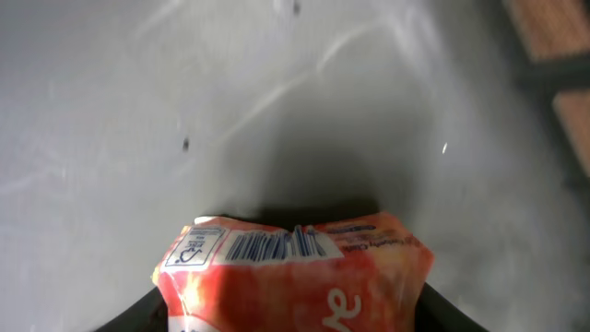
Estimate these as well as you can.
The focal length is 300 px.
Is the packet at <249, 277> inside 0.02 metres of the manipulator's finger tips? no
